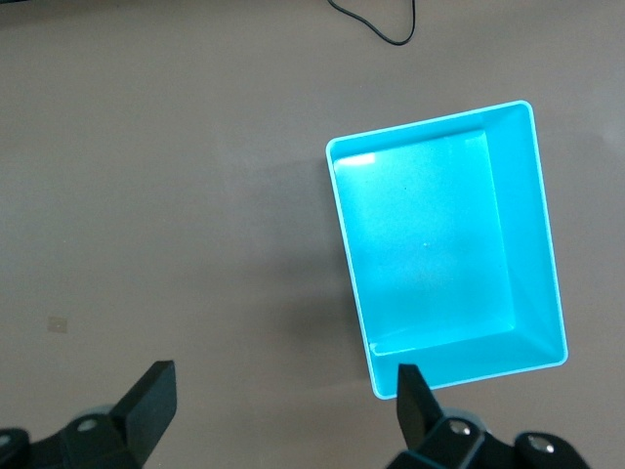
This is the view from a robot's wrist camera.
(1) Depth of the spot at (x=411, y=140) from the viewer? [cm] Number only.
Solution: 50.9
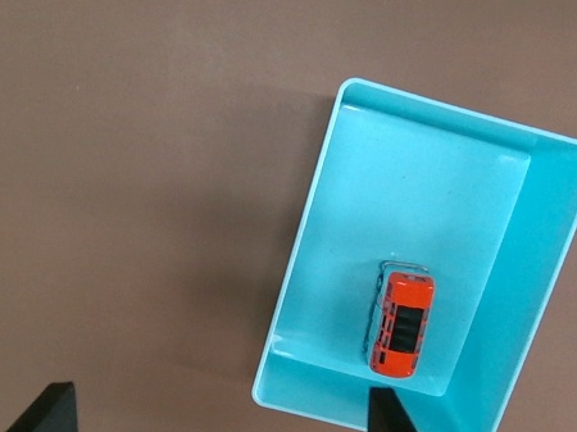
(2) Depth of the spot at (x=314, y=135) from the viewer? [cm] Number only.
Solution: 54.1
